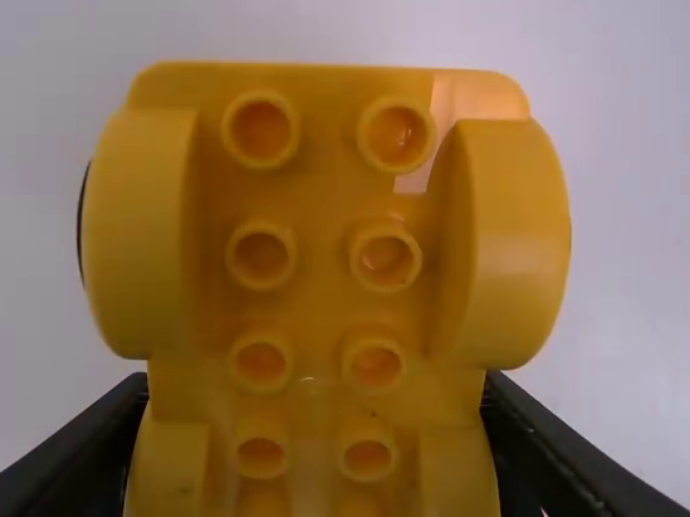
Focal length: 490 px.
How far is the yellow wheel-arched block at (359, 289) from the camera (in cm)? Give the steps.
True span ≈ 6.0 cm
Edges: (86, 289), (564, 289)
Apparent span = 564 - 86 = 478 px
Distance from the camera = focal length * true span / apparent span = 490 * 6.0 / 478 = 6.2 cm
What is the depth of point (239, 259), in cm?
6.7
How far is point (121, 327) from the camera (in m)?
0.06
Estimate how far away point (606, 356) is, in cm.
16.5
